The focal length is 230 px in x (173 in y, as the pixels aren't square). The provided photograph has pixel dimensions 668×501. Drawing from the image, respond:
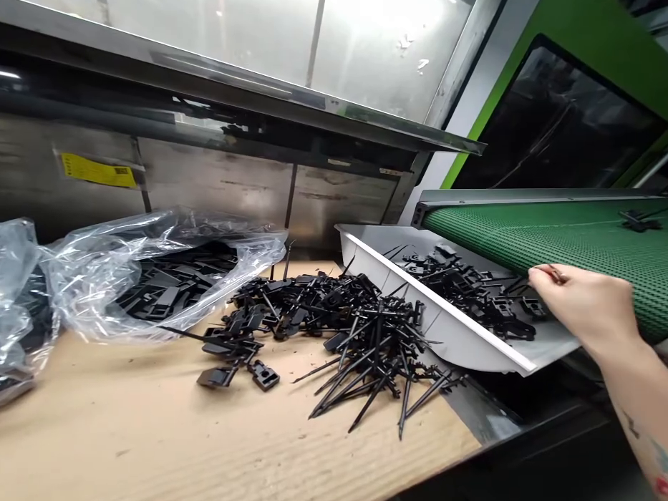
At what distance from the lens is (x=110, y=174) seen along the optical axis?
0.396 meters

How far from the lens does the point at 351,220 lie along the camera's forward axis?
62.4cm

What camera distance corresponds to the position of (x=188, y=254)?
1.457ft

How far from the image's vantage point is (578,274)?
0.205 metres

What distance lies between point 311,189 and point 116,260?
1.214ft

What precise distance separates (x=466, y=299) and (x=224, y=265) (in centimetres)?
42.3

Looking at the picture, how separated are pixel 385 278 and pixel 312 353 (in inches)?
7.88

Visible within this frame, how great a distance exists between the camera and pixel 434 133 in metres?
0.367

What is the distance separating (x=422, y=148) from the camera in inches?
20.75

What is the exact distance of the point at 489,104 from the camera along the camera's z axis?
1.894 feet

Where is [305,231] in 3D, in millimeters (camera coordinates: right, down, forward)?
(-92, -82, 747)

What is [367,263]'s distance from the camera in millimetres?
452

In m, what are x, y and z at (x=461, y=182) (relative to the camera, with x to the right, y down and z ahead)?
(1.189, -0.836, 2.059)

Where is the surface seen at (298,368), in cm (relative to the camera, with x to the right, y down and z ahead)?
(-4.2, 18.7, 27.6)

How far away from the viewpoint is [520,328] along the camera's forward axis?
0.372 meters
